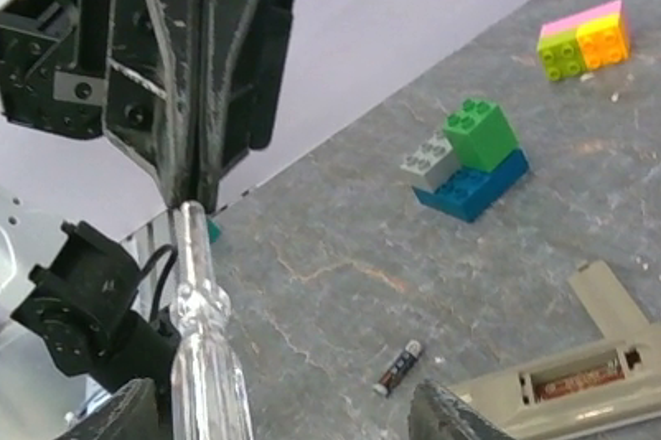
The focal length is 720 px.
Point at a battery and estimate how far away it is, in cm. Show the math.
Position in the image: (394, 374)
Edge pixels: (378, 393), (419, 344)
Size in the image = √((419 - 378)² + (393 - 344)²) = 64 px
Real size ≈ 4.3 cm
Distance from the camera = focal length · real size / size in the image = 720 · 4.3 / 64 = 48.4 cm
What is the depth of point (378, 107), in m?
0.733
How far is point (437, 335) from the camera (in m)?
0.467
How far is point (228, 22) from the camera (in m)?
0.203
